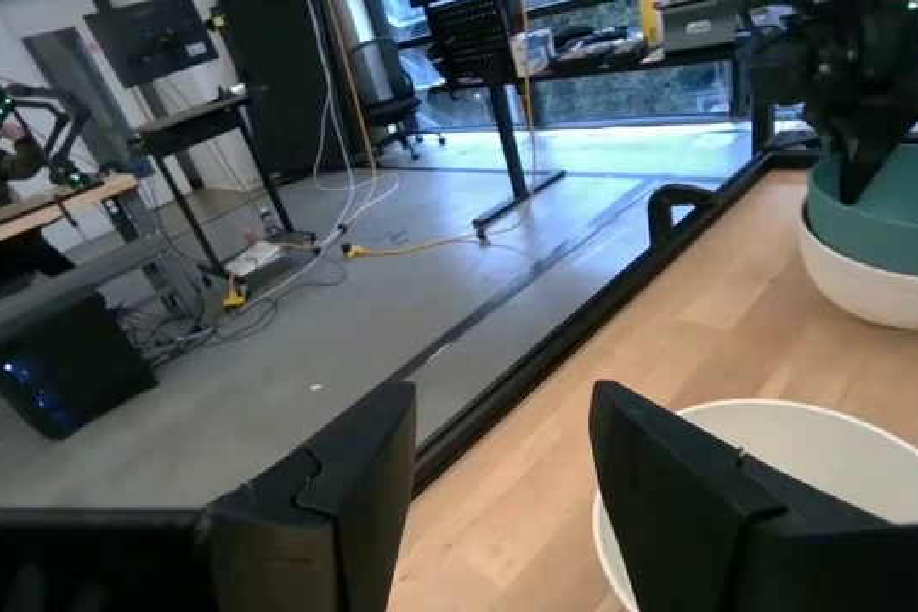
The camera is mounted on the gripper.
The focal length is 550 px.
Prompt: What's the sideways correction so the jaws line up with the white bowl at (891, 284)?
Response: right 27.9 cm

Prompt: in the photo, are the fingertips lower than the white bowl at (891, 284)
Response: yes

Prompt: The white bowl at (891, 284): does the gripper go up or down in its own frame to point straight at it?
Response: down

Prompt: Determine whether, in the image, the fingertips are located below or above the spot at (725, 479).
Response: above

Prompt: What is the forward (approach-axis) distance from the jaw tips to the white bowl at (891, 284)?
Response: 25.2 cm

